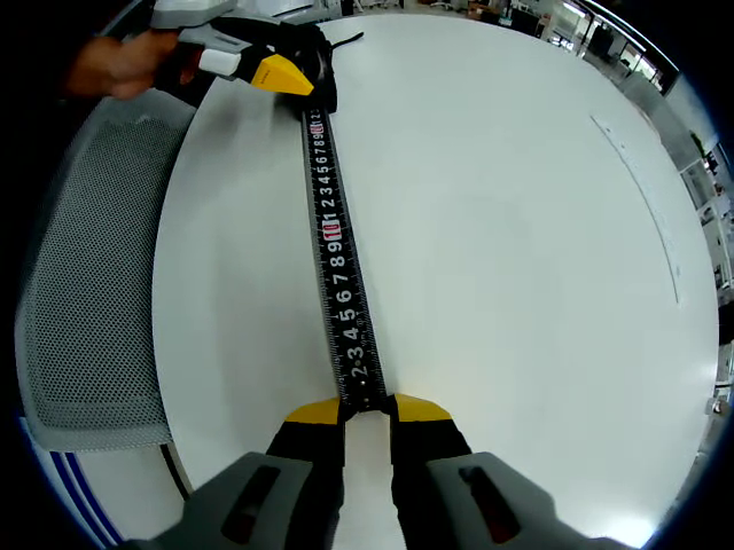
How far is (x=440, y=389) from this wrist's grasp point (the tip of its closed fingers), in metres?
0.04

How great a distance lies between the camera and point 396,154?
16.5cm

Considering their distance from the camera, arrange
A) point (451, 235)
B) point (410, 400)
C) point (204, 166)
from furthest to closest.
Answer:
point (204, 166), point (451, 235), point (410, 400)

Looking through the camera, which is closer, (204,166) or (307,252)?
(307,252)

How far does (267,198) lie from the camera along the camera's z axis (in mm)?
164

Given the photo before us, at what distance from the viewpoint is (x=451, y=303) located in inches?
5.41

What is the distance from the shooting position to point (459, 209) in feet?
0.50

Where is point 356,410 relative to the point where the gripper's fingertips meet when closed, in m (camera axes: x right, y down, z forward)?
(-0.011, 0.002, -0.015)

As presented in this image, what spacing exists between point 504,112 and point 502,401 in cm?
26.2

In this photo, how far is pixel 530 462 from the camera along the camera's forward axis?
0.11 metres

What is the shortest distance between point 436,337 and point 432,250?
53 mm

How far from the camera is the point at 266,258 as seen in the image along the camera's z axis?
5.98 inches

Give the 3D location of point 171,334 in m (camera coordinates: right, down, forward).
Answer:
(-0.161, 0.041, 0.144)

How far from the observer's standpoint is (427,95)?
183 mm

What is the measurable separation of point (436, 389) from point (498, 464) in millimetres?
78

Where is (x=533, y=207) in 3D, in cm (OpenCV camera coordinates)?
(12.5, -5.8, 14.9)

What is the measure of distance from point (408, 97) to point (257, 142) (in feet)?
0.50

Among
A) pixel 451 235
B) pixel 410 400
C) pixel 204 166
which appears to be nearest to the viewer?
pixel 410 400

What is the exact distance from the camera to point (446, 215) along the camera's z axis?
0.493 feet

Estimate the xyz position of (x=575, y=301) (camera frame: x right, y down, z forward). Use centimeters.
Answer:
(15.0, 1.3, 13.0)

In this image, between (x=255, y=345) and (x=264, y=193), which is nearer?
(x=255, y=345)

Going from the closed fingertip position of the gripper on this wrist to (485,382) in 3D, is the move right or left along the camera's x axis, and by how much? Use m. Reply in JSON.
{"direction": "right", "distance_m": 0.065}

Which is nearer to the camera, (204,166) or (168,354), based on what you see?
(168,354)

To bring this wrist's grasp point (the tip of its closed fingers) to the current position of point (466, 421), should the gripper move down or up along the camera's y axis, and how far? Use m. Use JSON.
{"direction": "down", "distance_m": 0.020}

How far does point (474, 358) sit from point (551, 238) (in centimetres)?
10.8

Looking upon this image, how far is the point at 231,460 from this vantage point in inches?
4.72

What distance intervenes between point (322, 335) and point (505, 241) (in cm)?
13.2
